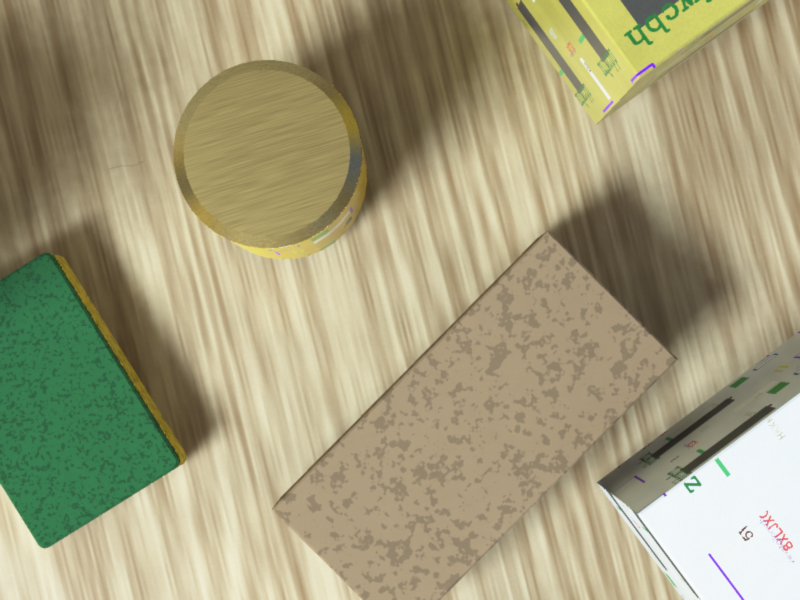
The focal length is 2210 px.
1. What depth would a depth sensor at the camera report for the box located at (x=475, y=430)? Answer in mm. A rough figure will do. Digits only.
824
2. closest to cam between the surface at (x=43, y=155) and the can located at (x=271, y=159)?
can located at (x=271, y=159)
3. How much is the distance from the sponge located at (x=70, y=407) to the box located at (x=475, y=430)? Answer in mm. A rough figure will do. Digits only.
159
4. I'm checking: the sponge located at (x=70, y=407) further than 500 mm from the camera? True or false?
true
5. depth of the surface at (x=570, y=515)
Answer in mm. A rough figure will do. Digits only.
888
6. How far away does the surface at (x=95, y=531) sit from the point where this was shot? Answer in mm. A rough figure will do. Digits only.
888
